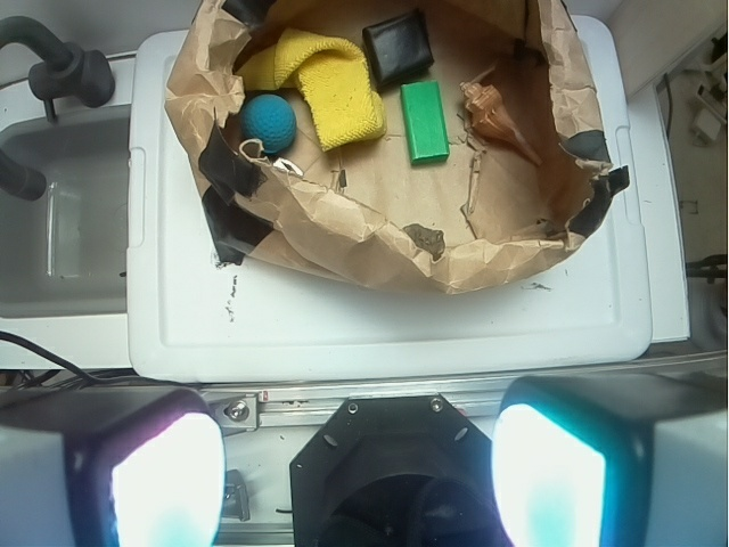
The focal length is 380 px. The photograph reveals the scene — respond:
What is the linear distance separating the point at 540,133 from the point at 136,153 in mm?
326

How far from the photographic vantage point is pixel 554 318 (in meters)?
0.288

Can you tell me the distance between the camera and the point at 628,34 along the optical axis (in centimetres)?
27.8

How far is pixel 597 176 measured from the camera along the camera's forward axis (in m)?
0.185

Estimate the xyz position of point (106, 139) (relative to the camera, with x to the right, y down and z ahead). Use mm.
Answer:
(-211, -123, 317)

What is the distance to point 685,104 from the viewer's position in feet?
0.954

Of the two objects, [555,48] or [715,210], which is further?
[715,210]

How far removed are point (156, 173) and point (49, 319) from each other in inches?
6.19

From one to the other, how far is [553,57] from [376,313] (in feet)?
0.649

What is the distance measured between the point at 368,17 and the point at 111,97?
0.765 ft

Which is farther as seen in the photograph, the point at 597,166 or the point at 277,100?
the point at 277,100

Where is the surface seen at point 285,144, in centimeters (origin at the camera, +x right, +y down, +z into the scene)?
(-4.7, -10.4, 28.8)

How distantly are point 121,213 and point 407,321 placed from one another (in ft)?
0.840

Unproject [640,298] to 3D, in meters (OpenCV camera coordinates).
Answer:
(0.237, 0.015, 0.287)

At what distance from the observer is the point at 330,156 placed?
0.989 ft

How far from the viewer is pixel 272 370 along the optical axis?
0.290 meters

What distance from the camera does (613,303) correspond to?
11.37 inches

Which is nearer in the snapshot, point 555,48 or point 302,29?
point 555,48

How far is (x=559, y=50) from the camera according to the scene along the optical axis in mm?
191

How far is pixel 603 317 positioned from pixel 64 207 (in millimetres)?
463

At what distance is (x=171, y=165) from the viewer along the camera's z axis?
0.302 m
